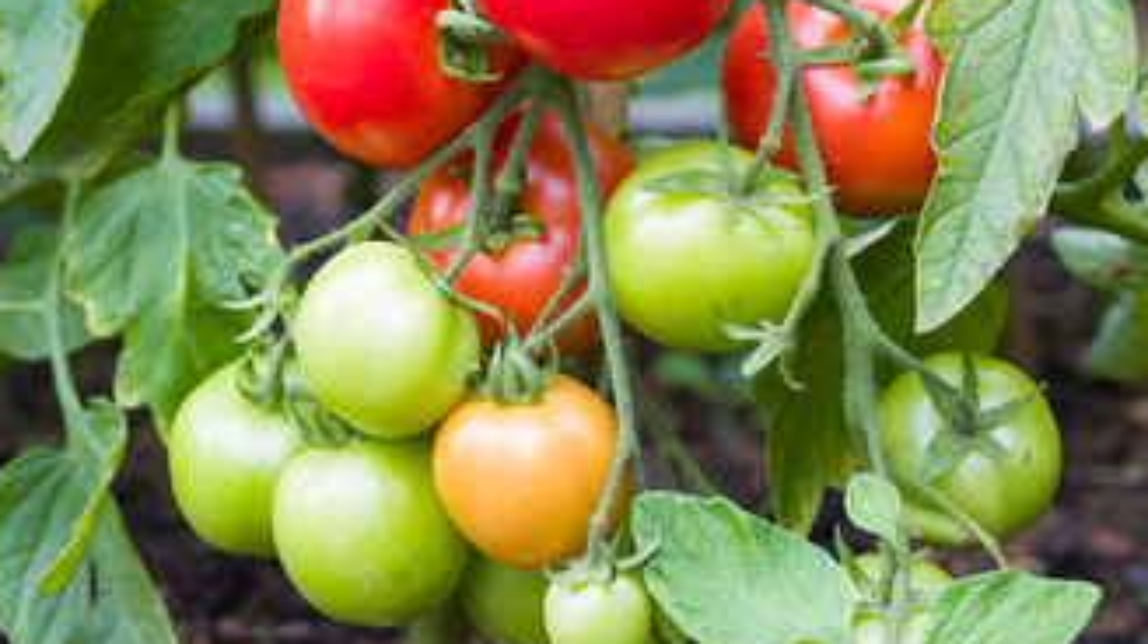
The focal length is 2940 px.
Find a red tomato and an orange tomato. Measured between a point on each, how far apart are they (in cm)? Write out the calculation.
Red tomato: at (379, 29), depth ≈ 67.6 cm
Orange tomato: at (526, 474), depth ≈ 63.5 cm
Difference in the image plane ≈ 10.1 cm
Depth difference = 67.6 - 63.5 = 4.1 cm
Total distance = √(difference in the image plane² + depth difference²) = √(10.1² + 4.1²) = 10.9 cm
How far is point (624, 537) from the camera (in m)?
0.65
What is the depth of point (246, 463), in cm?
69.4
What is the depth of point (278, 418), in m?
0.70
